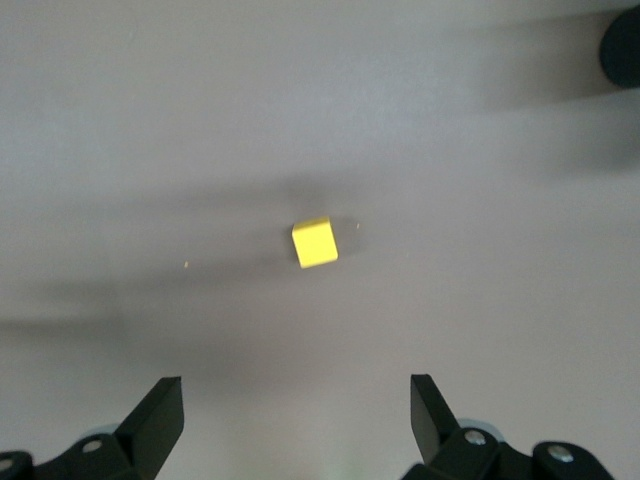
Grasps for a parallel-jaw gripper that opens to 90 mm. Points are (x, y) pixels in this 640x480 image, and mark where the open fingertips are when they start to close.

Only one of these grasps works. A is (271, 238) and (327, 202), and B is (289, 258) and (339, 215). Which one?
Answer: B

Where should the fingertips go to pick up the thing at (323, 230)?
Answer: [[290, 245], [341, 232]]

